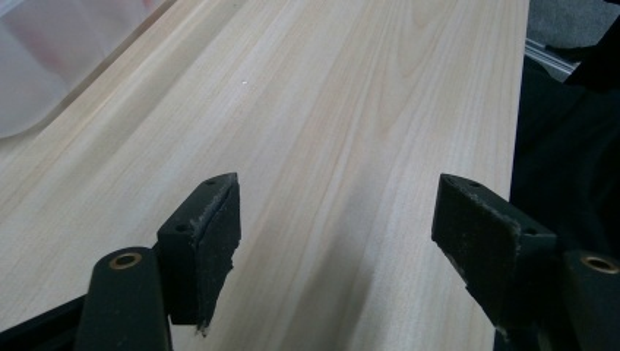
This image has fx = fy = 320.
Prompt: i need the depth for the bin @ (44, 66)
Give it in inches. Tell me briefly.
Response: Looks like 4.4 inches.

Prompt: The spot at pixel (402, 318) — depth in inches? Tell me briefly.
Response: Somewhere near 4.8 inches.

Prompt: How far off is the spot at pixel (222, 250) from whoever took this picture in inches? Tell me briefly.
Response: Depth: 3.2 inches.

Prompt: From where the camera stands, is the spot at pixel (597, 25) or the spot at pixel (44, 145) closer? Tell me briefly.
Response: That's the spot at pixel (44, 145).

